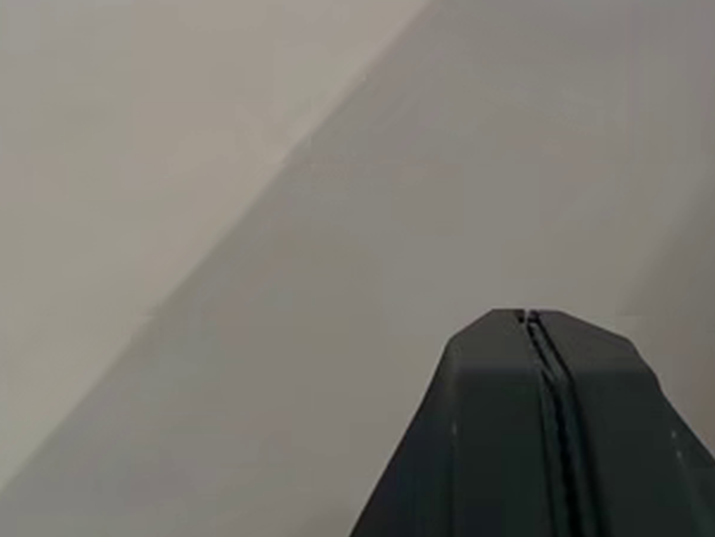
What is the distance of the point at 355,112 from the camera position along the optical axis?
1.193 feet

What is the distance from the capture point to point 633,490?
0.062m

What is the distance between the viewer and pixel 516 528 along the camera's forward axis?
0.203 feet

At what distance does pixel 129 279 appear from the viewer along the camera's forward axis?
12.28 inches

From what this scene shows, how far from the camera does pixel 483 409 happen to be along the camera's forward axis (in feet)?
0.234

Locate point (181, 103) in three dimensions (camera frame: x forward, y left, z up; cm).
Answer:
(39.3, 7.0, 6.7)

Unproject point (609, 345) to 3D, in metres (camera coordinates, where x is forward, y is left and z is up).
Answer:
(0.079, -0.022, -0.007)

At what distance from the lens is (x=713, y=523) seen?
62 mm

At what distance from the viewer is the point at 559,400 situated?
0.234ft

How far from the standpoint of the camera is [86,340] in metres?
0.293

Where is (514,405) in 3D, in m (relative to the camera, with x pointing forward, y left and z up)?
(0.071, -0.012, -0.011)

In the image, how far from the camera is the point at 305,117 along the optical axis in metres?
0.368
